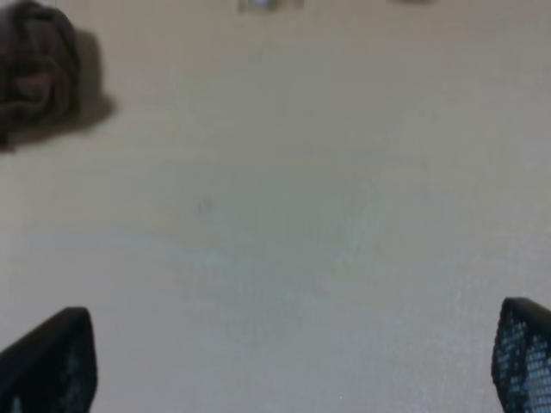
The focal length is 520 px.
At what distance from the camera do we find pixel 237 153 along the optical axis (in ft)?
1.42

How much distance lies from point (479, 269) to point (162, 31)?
32.6 cm

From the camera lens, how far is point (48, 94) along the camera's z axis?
415 millimetres

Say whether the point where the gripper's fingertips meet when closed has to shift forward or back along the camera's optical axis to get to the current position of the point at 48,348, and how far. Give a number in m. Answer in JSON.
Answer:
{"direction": "back", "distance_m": 0.025}

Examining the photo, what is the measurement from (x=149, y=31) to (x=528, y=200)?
0.34m

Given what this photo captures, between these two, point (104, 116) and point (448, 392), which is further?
point (104, 116)

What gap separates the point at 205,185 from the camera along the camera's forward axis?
1.404 ft

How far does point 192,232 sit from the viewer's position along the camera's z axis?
421mm

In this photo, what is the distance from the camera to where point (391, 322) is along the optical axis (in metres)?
0.40

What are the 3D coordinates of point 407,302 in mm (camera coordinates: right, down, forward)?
(99, 71, 398)

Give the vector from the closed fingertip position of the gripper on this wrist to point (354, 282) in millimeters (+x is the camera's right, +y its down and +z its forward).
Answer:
(57, 28, 284)

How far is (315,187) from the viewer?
421 millimetres

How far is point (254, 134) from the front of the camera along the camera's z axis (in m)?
0.43

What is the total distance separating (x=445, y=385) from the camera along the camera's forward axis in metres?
0.38

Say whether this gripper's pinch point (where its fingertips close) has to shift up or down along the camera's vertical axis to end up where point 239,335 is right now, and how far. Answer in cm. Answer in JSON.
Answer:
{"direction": "down", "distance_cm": 6.7}

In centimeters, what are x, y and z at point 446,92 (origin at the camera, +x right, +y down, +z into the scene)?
(13.7, -9.4, 43.0)

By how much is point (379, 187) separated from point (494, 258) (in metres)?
0.10

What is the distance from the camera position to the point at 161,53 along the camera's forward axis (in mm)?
452

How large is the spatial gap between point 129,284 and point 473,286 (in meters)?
0.27

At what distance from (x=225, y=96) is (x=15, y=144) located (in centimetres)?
18.1

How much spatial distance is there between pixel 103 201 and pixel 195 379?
0.16m

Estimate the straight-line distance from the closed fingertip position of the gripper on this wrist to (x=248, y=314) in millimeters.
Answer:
290

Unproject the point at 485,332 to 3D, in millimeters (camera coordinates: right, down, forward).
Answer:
(153, 92, 390)
